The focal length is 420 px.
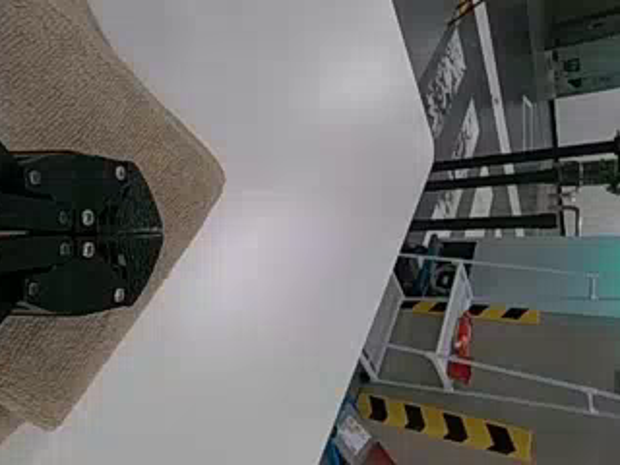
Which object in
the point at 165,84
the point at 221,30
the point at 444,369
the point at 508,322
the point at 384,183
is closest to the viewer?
the point at 165,84

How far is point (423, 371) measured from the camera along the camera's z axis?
212.1cm

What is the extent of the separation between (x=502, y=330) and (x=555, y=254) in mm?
592

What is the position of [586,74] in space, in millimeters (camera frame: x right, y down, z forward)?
(4885, -2799, 7459)

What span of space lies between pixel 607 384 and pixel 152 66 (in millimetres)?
2159

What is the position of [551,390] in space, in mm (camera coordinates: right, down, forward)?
(1054, 691, 1848)

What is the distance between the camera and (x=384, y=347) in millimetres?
2270

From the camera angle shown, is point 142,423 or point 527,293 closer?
point 142,423

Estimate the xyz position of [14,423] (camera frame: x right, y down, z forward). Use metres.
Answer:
(-0.146, 0.094, 0.203)

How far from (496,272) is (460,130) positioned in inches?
76.99

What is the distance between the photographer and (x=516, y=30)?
6.499 meters

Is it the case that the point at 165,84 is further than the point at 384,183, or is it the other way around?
the point at 384,183

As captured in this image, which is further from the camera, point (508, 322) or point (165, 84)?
point (508, 322)

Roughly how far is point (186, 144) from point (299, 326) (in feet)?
0.730

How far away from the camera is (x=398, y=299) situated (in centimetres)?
240.8

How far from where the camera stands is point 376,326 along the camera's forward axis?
2197 mm

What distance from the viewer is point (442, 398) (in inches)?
78.62

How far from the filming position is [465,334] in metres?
1.971

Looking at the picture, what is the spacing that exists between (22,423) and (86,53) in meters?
0.190

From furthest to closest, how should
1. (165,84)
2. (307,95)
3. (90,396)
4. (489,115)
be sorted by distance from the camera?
1. (489,115)
2. (307,95)
3. (165,84)
4. (90,396)

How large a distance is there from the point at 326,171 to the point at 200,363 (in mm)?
240

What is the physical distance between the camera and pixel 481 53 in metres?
4.680

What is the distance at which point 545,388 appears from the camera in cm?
186.2
